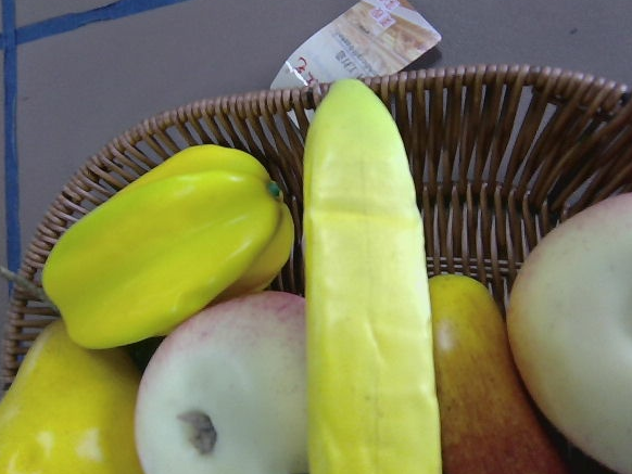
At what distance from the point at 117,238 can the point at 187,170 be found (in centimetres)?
3.4

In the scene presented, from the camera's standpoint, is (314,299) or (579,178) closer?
(314,299)

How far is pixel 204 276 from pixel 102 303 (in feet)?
0.136

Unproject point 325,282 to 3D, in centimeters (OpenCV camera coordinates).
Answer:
(0.2, 1.2, 13.2)

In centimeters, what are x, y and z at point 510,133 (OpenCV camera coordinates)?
(7.1, -3.8, 18.2)

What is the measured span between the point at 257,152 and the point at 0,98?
185 millimetres

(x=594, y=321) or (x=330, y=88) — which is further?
(x=330, y=88)

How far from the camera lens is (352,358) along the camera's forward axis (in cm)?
12.7

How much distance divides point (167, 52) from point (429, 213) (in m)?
0.159

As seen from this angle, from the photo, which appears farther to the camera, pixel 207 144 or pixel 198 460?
pixel 207 144

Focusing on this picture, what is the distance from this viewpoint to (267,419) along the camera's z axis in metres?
0.150

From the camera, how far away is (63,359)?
198 mm

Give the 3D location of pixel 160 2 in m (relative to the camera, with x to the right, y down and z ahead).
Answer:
(-0.081, -0.122, 0.261)

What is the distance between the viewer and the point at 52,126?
27.9 centimetres

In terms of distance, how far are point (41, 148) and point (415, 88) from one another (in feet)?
0.705

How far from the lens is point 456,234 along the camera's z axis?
20.3 centimetres

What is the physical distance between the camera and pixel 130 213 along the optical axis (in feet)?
0.573

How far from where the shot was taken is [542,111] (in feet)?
0.558

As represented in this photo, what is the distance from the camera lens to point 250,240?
176mm

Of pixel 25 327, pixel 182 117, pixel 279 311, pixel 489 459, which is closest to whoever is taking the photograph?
pixel 489 459

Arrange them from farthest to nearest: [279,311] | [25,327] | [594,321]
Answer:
[25,327], [279,311], [594,321]

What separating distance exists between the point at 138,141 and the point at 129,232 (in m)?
0.053

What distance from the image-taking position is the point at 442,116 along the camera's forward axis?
0.182 m
